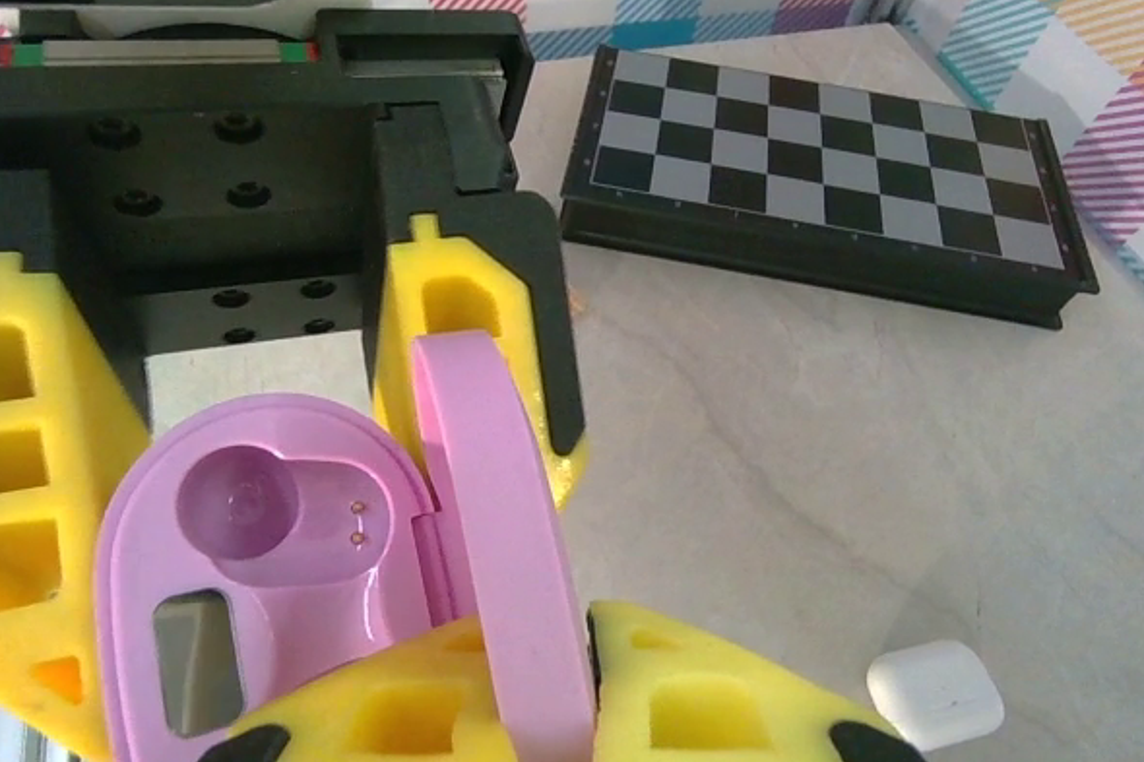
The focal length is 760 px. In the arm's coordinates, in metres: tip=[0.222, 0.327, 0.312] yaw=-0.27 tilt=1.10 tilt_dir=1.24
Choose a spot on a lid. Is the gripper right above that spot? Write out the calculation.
Lid: at (497, 549)
Going straight down, the gripper lands at: (557, 645)
Error right in the picture ~ -0.009 m
Error up in the picture ~ -0.001 m
Picture right, in the arm's axes = (cos(yaw), sin(yaw)) = (cos(-0.27), sin(-0.27)) = (0.964, -0.267)
Picture up, in the arm's axes = (-sin(yaw), cos(yaw)) = (0.267, 0.964)
Move = error right * picture right + error up * picture up = -0.009 * (0.964, -0.267) + (-0.001) * (0.267, 0.964) = (-0.009, 0.001) m
New position = tip + move = (0.222, 0.327) + (-0.009, 0.001) = (0.213, 0.328) m
Length of the move = sqrt((-0.009)**2 + 0.001**2) = 0.009 m
Lined up (within 0.02 m)? 0.009 < 0.02, so yes
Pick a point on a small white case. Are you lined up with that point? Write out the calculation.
Small white case: at (935, 693)
Going straight down, the gripper lands at: (557, 645)
Error right in the picture ~ 0.212 m
Error up in the picture ~ 0.059 m (measured parallel to the ground, though from here the point appears below the landing spot)
Picture right, in the arm's axes = (cos(yaw), sin(yaw)) = (cos(-0.27), sin(-0.27)) = (0.964, -0.267)
Picture up, in the arm's axes = (-sin(yaw), cos(yaw)) = (0.267, 0.964)
Move = error right * picture right + error up * picture up = 0.212 * (0.964, -0.267) + 0.059 * (0.267, 0.964) = (0.220, 0.000) m
New position = tip + move = (0.222, 0.327) + (0.220, 0.000) = (0.442, 0.327) m
Length of the move = sqrt(0.220**2 + 0.000**2) = 0.220 m
Lined up (within 0.02 m)? 0.220 >= 0.02, so no
